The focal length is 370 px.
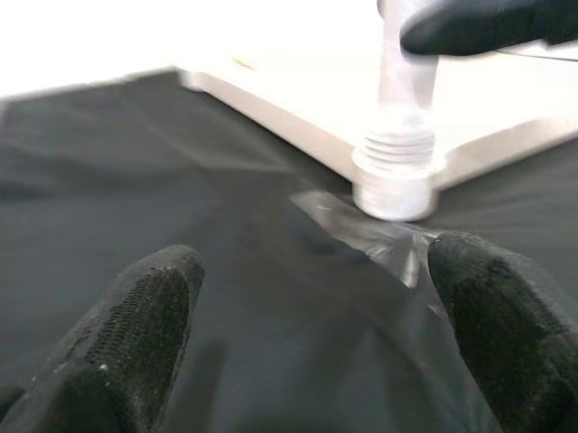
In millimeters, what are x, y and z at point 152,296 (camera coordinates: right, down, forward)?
(-28, 16, 74)

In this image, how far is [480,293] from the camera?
76mm

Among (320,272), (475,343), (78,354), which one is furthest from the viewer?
(320,272)

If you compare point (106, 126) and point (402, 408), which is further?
point (106, 126)

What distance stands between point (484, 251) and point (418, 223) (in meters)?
0.149

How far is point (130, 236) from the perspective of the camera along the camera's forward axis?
0.745 feet

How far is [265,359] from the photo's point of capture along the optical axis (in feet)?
0.509

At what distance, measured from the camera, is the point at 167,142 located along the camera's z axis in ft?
1.085

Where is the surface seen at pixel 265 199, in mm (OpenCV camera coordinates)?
(-18, -11, 252)

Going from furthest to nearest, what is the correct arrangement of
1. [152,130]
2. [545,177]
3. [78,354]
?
[152,130] → [545,177] → [78,354]

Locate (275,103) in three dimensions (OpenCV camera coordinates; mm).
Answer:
(-14, -98, 320)

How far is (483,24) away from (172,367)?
0.508ft

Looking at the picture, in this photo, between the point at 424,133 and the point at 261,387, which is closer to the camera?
the point at 261,387

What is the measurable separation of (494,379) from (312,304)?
0.109 metres

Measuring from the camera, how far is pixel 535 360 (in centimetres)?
6.1

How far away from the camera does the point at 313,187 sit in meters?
0.262

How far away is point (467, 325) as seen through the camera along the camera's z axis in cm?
8.1

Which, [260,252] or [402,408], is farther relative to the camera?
[260,252]

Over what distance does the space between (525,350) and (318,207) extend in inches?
7.19

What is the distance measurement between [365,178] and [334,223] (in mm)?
34

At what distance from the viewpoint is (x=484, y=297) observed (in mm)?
74

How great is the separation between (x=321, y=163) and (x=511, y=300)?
0.228 m

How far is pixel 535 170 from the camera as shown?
0.899 feet
